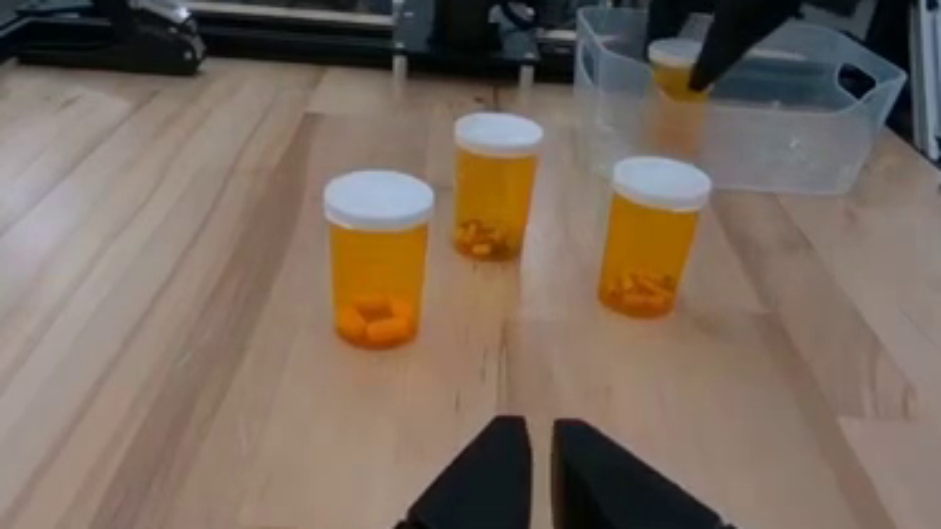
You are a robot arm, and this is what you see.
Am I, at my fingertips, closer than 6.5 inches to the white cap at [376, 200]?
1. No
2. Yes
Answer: 1
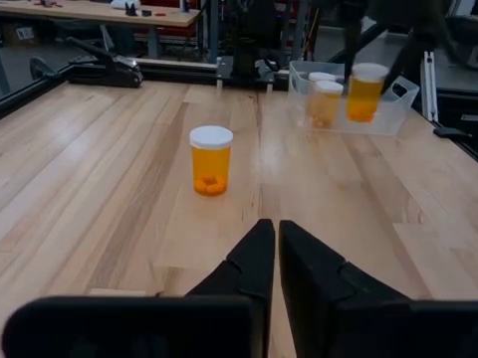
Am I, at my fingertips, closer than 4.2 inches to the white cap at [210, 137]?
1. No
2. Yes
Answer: 1
